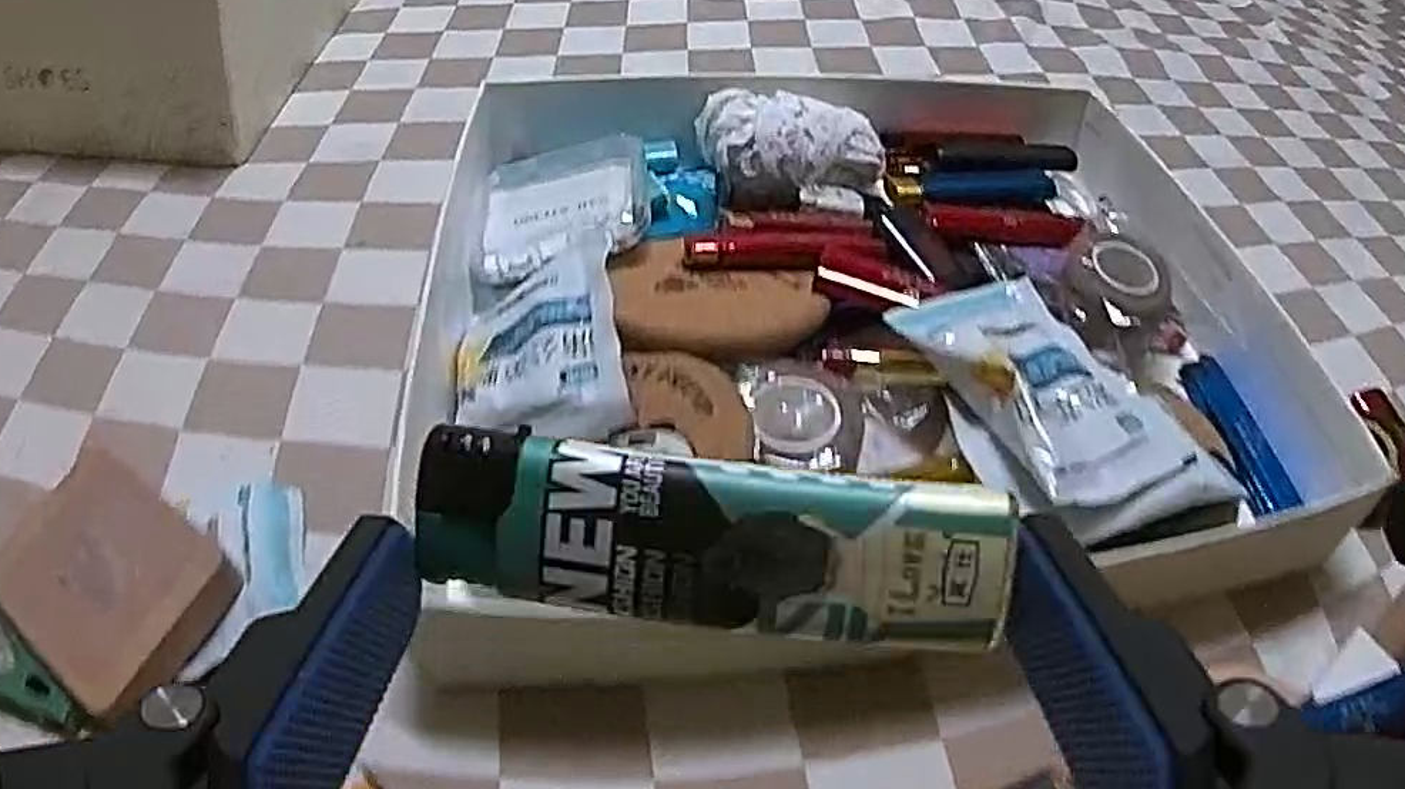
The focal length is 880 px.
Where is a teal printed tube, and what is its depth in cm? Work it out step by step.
Pixel: (822, 556)
Opposite edges: (703, 623), (723, 462)
Size in pixels = sqrt((723 - 703)^2 + (623 - 462)^2) = 162 px
Physical size ≈ 2.0 cm
Depth = focal length * physical size / size in pixels = 880 * 2.0 / 162 = 10.9 cm
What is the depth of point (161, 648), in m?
0.188
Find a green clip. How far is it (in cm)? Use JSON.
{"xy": [14, 685], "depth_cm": 17.2}
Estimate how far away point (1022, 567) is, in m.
0.099
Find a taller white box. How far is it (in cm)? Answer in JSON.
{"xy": [166, 61], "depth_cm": 36.6}
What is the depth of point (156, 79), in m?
0.371
